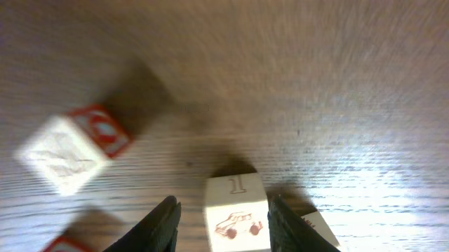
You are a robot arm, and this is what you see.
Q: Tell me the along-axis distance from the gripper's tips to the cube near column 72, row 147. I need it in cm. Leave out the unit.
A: 0.8
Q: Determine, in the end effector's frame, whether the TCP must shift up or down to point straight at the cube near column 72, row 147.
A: up
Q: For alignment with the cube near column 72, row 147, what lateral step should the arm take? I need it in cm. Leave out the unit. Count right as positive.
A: -6.1
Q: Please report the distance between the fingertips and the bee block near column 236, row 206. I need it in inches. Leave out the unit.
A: 0.3
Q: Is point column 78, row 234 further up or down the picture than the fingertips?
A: down
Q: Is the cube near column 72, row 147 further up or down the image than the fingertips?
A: up
